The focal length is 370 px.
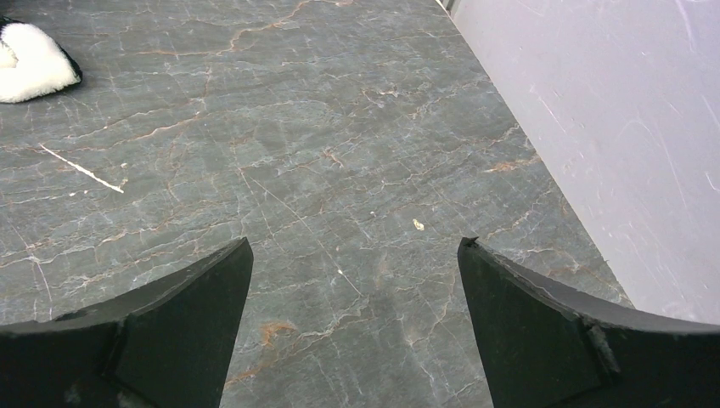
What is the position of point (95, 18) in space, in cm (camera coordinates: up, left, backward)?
(16.8, 23.7, -32.8)

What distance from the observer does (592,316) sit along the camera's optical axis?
0.233ft

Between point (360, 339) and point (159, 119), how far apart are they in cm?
21.7

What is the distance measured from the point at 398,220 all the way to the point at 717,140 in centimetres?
22.1

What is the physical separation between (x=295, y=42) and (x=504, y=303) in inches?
13.61

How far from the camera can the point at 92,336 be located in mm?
60

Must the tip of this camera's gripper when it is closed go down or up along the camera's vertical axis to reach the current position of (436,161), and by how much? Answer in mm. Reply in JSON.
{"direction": "up", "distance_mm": 54}

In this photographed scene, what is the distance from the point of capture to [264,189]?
258 mm

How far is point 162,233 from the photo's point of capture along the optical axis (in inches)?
8.81

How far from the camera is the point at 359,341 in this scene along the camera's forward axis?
0.211m

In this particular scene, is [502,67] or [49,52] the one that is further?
[502,67]

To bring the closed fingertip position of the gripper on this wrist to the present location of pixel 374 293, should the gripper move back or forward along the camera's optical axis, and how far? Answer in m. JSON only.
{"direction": "forward", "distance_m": 0.081}

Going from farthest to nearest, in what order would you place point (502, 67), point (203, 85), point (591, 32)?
point (502, 67) > point (591, 32) > point (203, 85)

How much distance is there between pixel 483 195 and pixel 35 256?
30.0 centimetres

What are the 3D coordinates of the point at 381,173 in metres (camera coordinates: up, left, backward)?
(0.025, -0.018, -0.290)

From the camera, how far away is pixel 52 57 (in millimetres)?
260

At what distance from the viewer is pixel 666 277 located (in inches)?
10.67

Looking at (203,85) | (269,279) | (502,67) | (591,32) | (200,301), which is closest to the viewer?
(200,301)

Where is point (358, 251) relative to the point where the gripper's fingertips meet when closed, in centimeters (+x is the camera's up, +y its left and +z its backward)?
(-1.4, -0.2, -9.6)

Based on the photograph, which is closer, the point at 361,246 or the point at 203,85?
the point at 361,246

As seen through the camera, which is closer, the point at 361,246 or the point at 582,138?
the point at 361,246

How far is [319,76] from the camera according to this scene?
34.5 cm

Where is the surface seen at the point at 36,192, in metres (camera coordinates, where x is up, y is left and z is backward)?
(0.008, 0.196, -0.222)

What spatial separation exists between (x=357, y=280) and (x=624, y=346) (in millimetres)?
183

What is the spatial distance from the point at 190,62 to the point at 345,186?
7.17 inches

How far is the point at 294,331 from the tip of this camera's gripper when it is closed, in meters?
0.086

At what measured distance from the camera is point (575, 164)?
1.119ft
